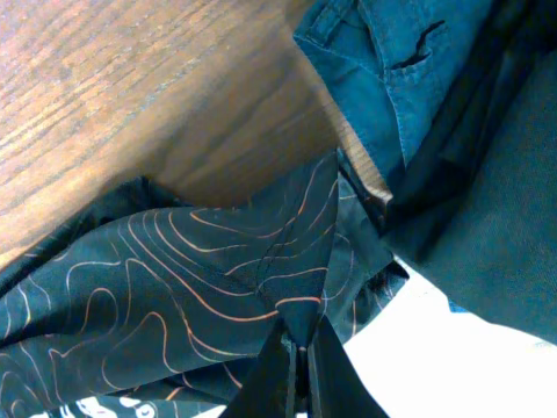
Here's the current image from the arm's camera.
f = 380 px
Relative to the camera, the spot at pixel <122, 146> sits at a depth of 10.1 inches.
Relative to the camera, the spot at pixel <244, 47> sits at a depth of 9.3 inches.
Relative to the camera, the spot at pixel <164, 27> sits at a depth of 9.4 inches.
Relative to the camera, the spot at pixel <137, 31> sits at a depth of 9.5 inches.
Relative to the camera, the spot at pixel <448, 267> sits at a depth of 6.8 inches.
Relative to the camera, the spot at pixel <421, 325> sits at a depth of 10.3 inches.
